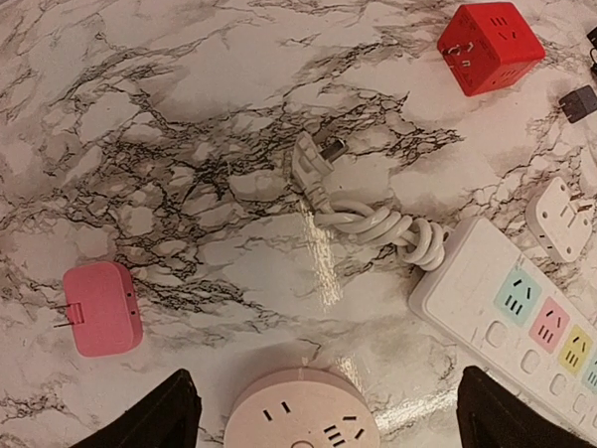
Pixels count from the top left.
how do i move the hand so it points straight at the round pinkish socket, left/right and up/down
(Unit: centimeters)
left: 1.7 centimetres / down: 9.7 centimetres
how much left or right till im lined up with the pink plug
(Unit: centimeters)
left: 15.5 centimetres
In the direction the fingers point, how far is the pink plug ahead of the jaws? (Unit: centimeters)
8.2 centimetres
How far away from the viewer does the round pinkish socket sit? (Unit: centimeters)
18.0 centimetres
